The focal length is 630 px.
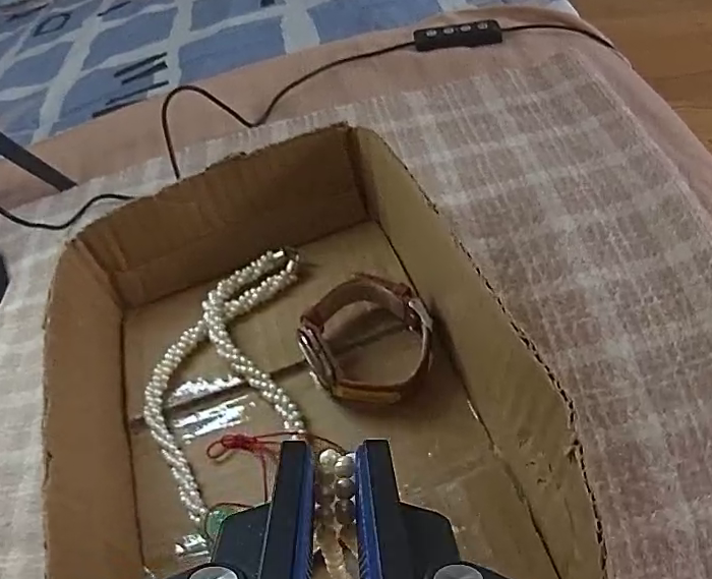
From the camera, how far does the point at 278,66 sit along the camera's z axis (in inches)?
19.78

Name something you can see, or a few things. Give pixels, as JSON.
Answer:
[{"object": "cream bead strand", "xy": [332, 487]}]

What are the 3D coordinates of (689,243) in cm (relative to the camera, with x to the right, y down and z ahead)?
(16.4, -2.3, 27.7)

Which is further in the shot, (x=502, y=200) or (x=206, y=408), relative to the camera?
(x=502, y=200)

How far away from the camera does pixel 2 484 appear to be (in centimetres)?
28.2

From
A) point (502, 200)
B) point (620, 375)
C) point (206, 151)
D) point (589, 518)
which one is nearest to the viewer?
point (589, 518)

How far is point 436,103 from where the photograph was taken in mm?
414

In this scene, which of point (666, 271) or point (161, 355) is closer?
point (666, 271)

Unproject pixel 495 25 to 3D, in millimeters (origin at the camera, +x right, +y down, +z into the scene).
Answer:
(113, -210, 462)

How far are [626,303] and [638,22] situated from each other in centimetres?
106.0

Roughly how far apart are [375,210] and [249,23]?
40.6 cm

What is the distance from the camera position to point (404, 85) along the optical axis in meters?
0.440

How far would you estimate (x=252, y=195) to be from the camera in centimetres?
32.2

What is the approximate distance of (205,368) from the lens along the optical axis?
29.6 centimetres

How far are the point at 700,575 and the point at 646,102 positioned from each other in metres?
0.318

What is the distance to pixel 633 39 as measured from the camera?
3.412 feet

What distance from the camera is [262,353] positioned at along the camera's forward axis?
0.297 metres

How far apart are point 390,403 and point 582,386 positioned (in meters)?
0.083
